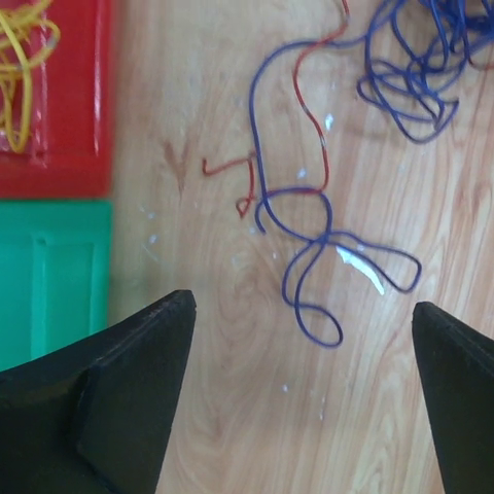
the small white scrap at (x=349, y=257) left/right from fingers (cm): 2.2 to the right
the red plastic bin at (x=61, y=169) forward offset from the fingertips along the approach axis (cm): 3.5
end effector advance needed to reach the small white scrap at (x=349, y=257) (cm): 5.6
